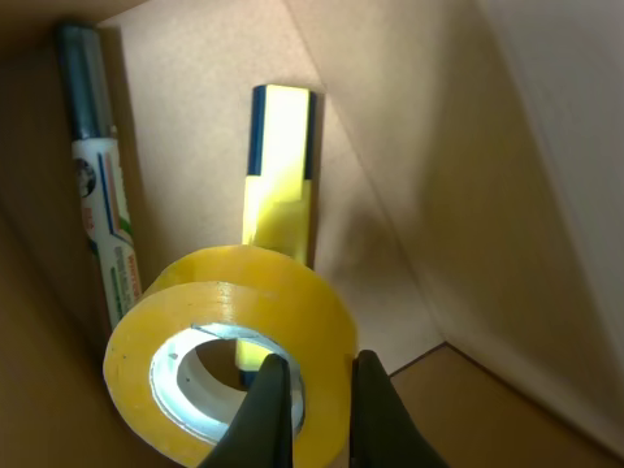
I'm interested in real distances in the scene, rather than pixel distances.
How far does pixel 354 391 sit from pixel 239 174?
0.368ft

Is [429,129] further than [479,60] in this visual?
Yes

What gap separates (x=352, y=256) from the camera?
181 mm

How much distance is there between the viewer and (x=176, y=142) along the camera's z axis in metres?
0.16

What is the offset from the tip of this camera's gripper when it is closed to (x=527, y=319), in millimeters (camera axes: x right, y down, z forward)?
(60, -10, 24)

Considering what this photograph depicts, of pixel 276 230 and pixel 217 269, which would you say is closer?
pixel 217 269

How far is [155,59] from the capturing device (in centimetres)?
15.7

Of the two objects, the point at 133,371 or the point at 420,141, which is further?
the point at 420,141

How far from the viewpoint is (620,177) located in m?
0.09

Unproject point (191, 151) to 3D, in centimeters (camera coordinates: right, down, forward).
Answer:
(-4.6, -3.2, 16.3)

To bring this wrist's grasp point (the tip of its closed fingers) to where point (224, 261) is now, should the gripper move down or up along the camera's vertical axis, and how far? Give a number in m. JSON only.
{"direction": "up", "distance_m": 0.028}

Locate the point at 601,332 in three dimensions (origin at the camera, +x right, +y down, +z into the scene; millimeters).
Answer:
(65, 22, 93)

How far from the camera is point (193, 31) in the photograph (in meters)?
0.16

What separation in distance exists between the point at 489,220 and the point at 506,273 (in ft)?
0.06

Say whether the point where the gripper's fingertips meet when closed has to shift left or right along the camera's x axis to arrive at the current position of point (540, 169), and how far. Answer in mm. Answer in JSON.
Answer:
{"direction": "right", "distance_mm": 45}

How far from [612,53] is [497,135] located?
3.1 cm

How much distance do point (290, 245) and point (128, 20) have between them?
101mm

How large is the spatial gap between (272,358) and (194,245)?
9.0cm

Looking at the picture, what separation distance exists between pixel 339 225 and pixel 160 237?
0.07 m

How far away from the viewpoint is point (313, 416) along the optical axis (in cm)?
9.0

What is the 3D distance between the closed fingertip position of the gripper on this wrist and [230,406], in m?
0.04

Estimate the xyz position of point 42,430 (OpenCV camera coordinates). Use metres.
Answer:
(-0.078, 0.057, 0.122)

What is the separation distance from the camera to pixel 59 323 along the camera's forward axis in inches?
6.15

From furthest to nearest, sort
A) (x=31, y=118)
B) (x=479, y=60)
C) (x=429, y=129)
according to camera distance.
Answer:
(x=31, y=118), (x=429, y=129), (x=479, y=60)

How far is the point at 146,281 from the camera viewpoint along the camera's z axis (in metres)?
0.17

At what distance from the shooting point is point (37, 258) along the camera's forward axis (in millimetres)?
158

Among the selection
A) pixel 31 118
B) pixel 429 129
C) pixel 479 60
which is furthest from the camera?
pixel 31 118
